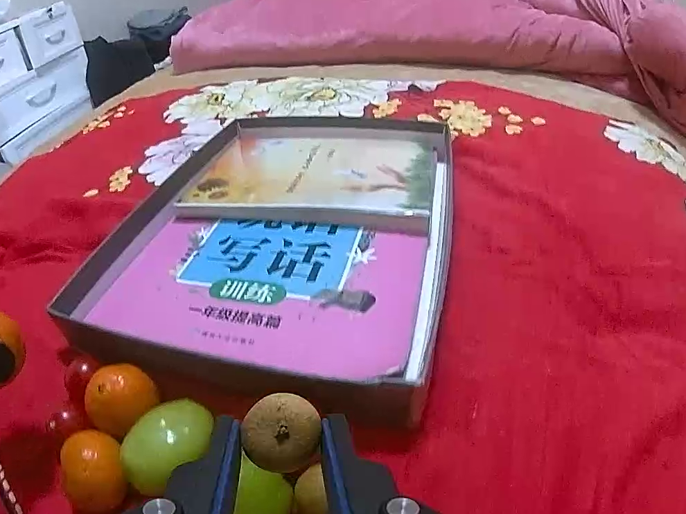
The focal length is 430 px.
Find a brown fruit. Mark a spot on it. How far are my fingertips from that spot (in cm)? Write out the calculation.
Where the fingertips would meet: at (286, 435), depth ≈ 12.9 cm
Brown fruit: at (281, 428), depth ≈ 10.9 cm
Ahead = object depth - fingertip depth = 10.9 - 12.9 = -2.0 cm
Right of the fingertips ≈ -0.1 cm
Down from the fingertips ≈ -0.8 cm
Total distance = sqrt(ahead^2 + right^2 + down^2) = sqrt((-2.0)^2 + (-0.1)^2 + (-0.8)^2) = 2.2 cm
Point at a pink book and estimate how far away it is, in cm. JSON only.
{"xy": [320, 300], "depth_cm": 25.3}
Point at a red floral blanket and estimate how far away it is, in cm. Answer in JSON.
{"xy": [628, 391], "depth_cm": 16.7}
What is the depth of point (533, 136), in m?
0.34
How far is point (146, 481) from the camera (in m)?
0.17
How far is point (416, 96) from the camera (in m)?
0.45
